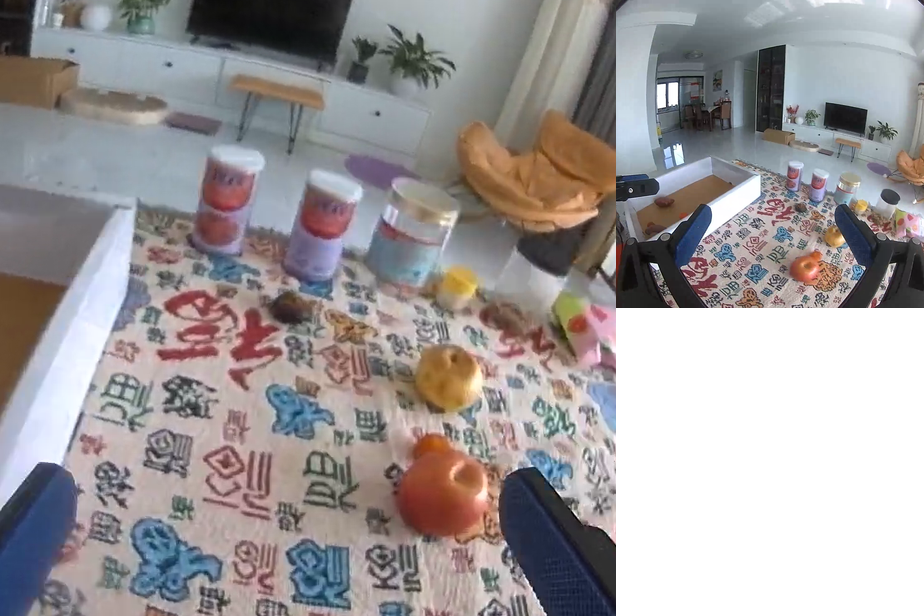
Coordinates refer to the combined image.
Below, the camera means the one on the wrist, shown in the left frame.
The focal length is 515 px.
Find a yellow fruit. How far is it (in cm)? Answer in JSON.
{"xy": [447, 376], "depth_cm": 45.6}
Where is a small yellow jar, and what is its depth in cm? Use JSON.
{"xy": [458, 285], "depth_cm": 62.3}
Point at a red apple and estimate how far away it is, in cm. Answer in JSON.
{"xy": [443, 496], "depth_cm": 33.8}
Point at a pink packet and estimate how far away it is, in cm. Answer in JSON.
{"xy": [584, 324], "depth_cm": 61.9}
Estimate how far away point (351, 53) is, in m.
2.625
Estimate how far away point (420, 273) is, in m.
0.610
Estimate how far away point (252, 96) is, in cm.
259.2
